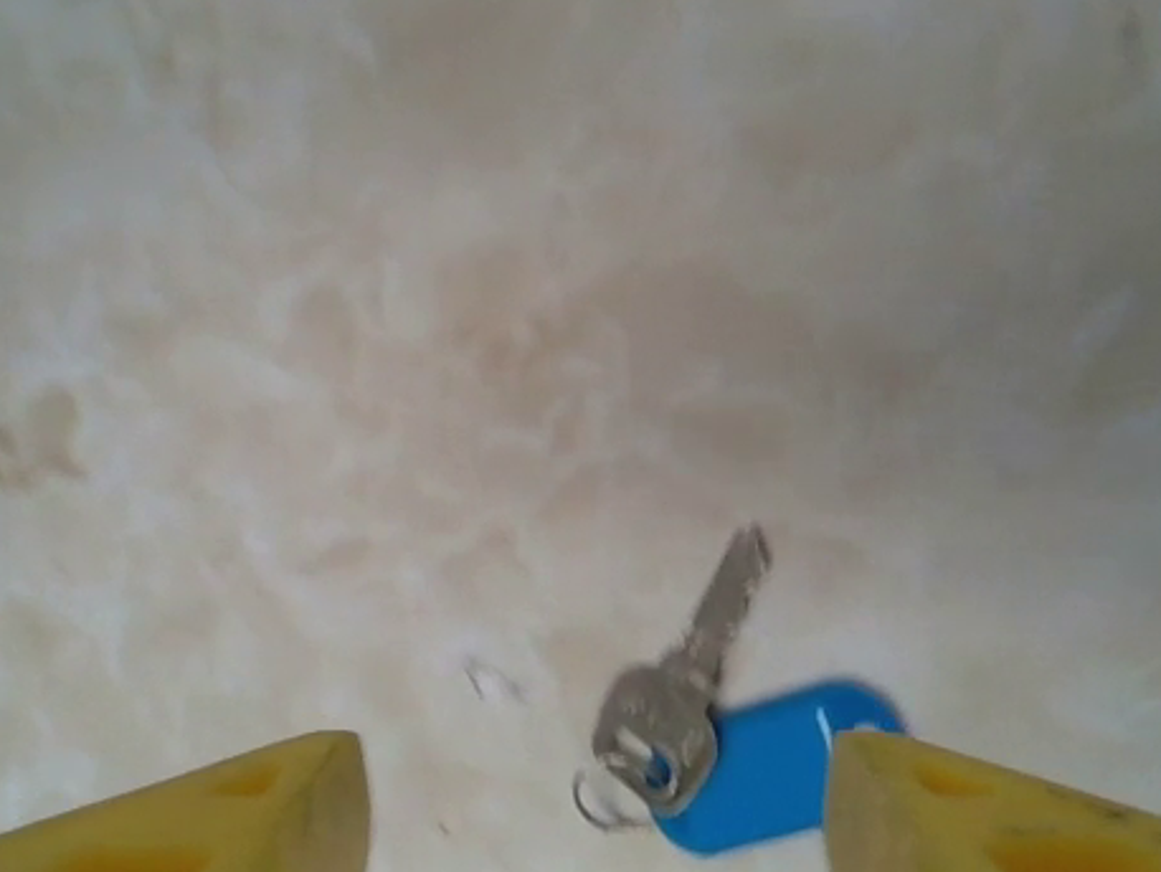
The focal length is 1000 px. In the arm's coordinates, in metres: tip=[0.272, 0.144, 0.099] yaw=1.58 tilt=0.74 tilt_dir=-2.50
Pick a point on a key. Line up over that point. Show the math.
Key: at (680, 703)
Going straight down, the gripper lands at: (842, 663)
Gap right in the picture ≈ -0.030 m
Gap up in the picture ≈ -0.009 m
Picture right, in the arm's axes = (cos(yaw), sin(yaw)) = (cos(1.58), sin(1.58)) = (-0.009, 1.000)
Picture up, in the arm's axes = (-sin(yaw), cos(yaw)) = (-1.000, -0.009)
Move = gap right × picture right + gap up × picture up = -0.030 × (-0.009, 1.000) + (-0.009) × (-1.000, -0.009) = (0.009, -0.030) m
Target = tip + move = (0.272, 0.144) + (0.009, -0.030) = (0.281, 0.114) m
Distance to move = √(0.009² + (-0.030)²) = 0.031 m
Already lined up (within 0.02 m)? 0.031 ≥ 0.02, so no
